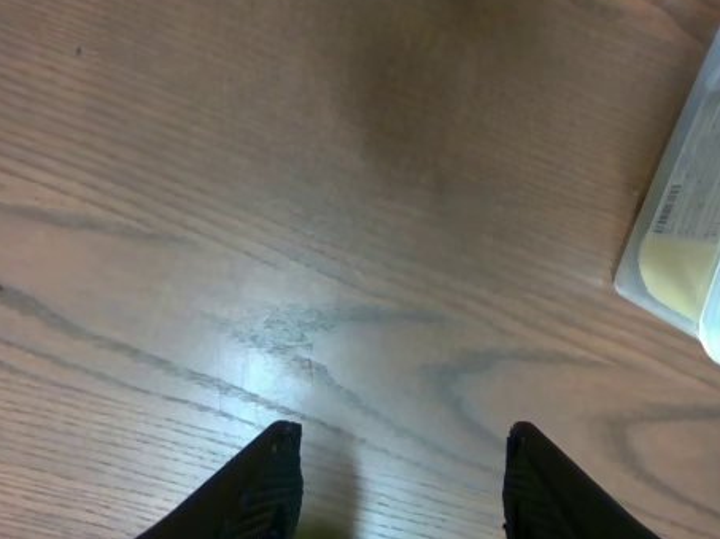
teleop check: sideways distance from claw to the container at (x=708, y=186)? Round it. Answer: Right 6 inches
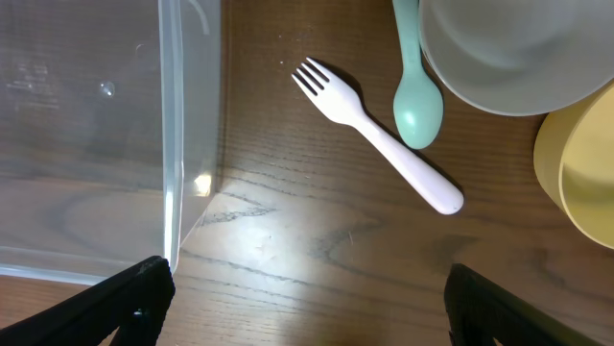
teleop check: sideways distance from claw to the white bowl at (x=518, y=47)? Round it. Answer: Right 6 inches
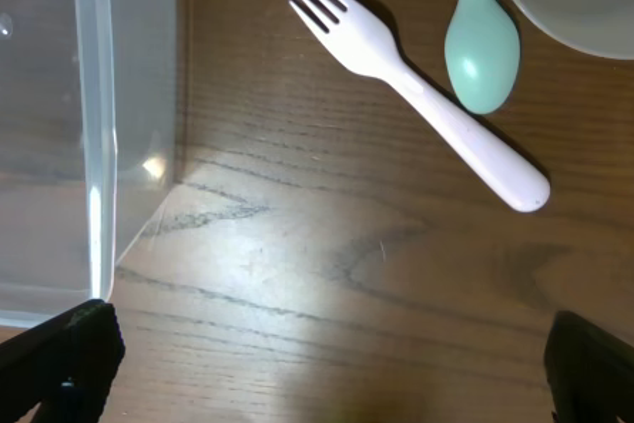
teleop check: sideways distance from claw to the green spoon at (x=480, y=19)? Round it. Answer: Right 3 inches
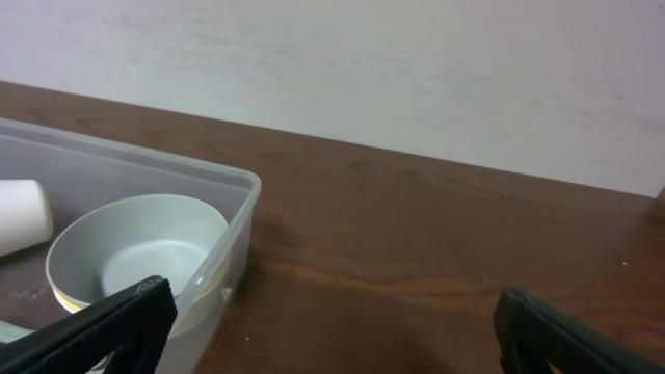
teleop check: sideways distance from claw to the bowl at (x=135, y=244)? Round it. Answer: Left 7 inches
